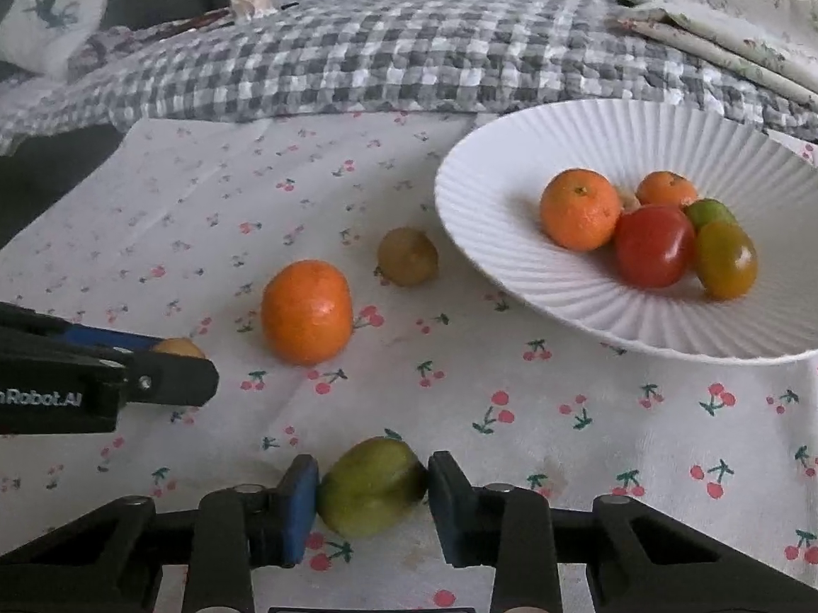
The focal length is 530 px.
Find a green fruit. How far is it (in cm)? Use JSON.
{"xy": [370, 490], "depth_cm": 13.0}
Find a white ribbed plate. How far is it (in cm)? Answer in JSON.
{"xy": [815, 291], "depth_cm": 16.3}
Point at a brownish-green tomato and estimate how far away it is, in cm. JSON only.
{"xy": [724, 253], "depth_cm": 17.6}
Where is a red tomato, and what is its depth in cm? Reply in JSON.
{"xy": [654, 240], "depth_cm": 19.6}
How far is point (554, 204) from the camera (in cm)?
21.3
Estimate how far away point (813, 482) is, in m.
0.13
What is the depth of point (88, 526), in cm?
7.6
